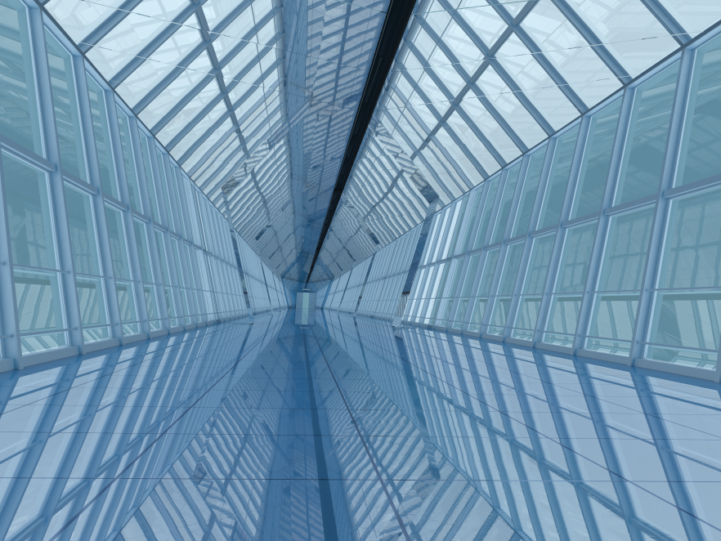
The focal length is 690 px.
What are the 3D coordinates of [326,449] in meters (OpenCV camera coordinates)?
(-0.16, 0.80, 3.66)

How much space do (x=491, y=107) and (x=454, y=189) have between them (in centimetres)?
1101

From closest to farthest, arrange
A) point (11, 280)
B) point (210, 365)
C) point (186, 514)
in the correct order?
point (186, 514) → point (11, 280) → point (210, 365)

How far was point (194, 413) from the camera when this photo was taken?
4.63 metres

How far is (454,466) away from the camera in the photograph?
11.0ft

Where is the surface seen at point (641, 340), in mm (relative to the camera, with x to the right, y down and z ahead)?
(3663, 859, 9618)

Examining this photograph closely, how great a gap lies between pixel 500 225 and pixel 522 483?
31.8 metres

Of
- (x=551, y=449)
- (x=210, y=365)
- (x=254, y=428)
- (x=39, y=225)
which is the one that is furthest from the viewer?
(x=39, y=225)

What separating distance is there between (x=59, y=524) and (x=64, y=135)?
28.8m

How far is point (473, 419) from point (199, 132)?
39.9 feet

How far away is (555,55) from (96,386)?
694 centimetres

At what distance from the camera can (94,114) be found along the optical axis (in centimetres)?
2906

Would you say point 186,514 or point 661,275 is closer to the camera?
point 186,514

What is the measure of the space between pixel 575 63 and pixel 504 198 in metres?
25.8

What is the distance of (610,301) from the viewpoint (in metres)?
31.1

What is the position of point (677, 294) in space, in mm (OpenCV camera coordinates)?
(14643, 1028, 33452)

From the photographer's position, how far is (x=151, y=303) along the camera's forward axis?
82.2 feet

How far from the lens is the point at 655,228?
967cm

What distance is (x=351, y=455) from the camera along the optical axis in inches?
139

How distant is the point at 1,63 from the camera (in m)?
32.1

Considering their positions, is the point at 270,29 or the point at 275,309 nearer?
the point at 270,29

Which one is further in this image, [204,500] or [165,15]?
[165,15]

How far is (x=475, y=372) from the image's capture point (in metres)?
8.03
